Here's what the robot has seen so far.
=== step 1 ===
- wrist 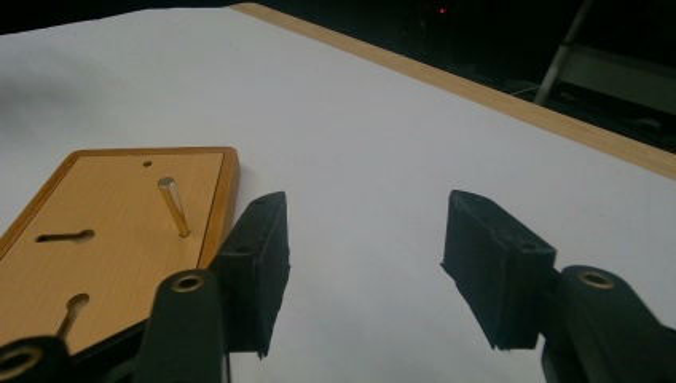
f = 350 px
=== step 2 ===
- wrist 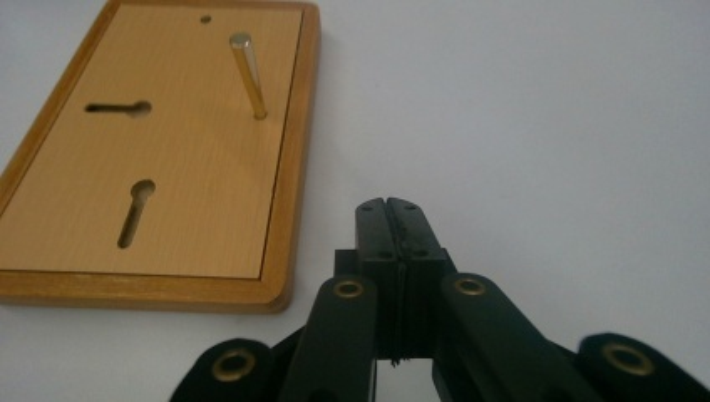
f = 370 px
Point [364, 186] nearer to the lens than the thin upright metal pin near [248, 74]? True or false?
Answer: False
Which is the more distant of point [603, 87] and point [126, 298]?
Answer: Farther: point [603, 87]
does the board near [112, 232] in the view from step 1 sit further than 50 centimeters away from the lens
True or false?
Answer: False
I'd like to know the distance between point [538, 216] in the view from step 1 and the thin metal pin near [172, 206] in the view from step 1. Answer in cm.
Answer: ~24.9 centimeters
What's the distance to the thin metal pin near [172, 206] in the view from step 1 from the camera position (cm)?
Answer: 18.6 centimeters or so.
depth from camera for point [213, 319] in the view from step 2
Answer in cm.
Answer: Roughly 14.6 centimeters.
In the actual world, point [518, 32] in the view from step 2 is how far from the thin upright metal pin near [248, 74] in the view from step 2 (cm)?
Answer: About 17.9 centimeters, straight-line.
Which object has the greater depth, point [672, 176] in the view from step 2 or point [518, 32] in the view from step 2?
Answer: point [518, 32] in the view from step 2
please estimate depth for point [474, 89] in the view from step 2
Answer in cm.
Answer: Roughly 20.6 centimeters from the viewpoint.
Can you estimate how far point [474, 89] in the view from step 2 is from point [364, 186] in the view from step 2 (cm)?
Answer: Estimated: 9.0 centimeters.
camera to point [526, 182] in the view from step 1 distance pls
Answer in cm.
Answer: It's about 28.4 centimeters away.
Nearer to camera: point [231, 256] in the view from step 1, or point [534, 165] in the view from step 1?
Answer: Closer: point [231, 256] in the view from step 1
